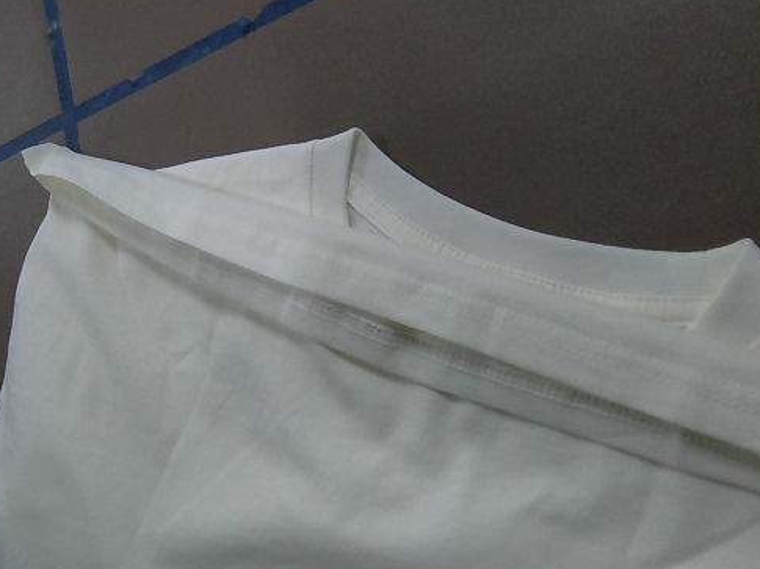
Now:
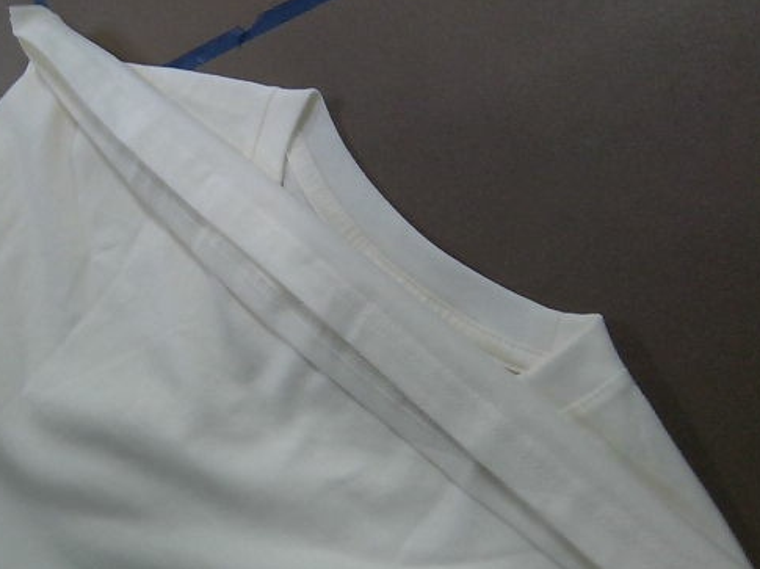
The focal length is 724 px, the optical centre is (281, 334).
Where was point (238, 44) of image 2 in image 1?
[243, 35]
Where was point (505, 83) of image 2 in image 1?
[504, 71]
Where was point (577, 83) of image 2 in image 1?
[574, 70]
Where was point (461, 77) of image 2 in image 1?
[461, 65]
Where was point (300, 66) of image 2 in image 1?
[303, 56]
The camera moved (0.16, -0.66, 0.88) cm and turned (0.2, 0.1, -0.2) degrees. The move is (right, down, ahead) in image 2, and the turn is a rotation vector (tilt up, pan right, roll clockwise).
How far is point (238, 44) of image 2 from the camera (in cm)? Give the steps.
Same point in image 1: (243, 35)
Lens distortion: small
With the camera's turn undone = (243, 35) rotated by (-0.2, -0.1, 0.2) degrees = (243, 38)
Parallax in y = 38 - 44 = -6 px, too small to triangulate
Depth by eye ≈ 36.3 cm
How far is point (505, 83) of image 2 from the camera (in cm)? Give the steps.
Same point in image 1: (504, 71)
Lens distortion: small
With the camera's turn undone = (504, 71) rotated by (-0.2, -0.1, 0.2) degrees = (503, 75)
Parallax in y = 75 - 83 = -8 px, too small to triangulate
Depth by eye ≈ 30.1 cm
